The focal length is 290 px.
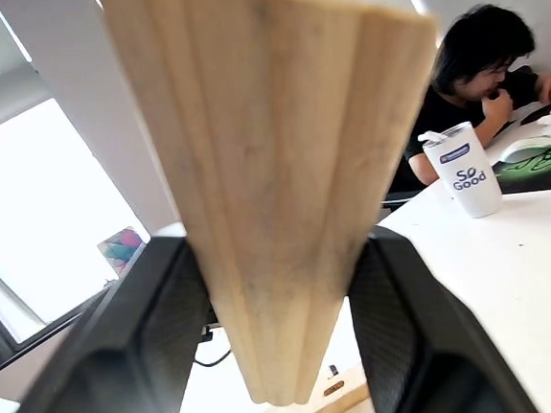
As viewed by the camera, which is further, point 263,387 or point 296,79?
point 263,387

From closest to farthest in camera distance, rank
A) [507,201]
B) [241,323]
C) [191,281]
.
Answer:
[191,281], [241,323], [507,201]

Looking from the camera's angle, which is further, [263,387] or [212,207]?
[263,387]

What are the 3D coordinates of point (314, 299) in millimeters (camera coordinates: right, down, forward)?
(11, 27, 84)

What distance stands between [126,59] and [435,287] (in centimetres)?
7.4

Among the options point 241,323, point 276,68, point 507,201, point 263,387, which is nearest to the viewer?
point 276,68

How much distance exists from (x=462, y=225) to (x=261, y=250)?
24.36 inches

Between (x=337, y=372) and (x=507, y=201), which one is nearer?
(x=337, y=372)

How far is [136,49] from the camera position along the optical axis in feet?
0.163

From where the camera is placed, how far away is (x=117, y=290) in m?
0.060

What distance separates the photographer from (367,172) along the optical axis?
0.204 ft

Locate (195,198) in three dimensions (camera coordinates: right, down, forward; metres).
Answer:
(-0.017, -0.002, 0.064)

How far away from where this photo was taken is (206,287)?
8.1 cm

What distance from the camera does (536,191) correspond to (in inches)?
21.10

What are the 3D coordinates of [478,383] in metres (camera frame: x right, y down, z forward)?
(0.035, 0.030, 0.049)

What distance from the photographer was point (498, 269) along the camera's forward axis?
0.405 meters

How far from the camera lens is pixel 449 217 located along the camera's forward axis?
0.634 metres

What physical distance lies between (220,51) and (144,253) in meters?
0.046

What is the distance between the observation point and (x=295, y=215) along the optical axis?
65 millimetres

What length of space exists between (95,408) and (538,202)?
656mm

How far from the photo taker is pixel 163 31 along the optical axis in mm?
47

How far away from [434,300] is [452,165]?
22.78 inches
